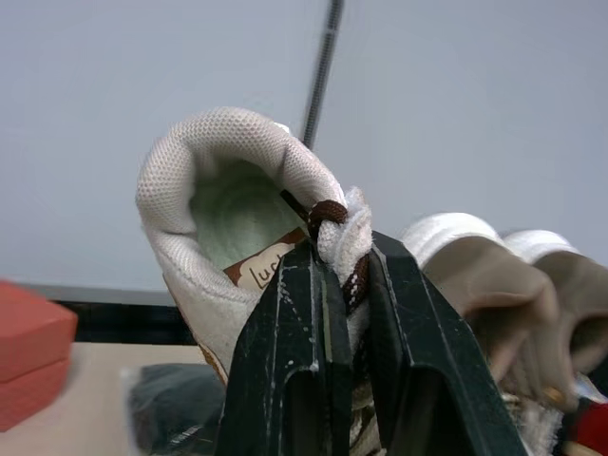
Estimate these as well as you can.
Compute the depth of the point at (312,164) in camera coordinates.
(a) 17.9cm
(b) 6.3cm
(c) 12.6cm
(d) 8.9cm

(d) 8.9cm

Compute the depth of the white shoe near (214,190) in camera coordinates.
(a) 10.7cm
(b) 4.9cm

(a) 10.7cm

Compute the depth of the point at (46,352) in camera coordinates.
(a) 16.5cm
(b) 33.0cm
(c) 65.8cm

(b) 33.0cm

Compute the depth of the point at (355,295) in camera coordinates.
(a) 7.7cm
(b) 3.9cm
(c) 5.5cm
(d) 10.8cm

(a) 7.7cm

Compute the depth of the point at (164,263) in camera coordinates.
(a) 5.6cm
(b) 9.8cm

(b) 9.8cm

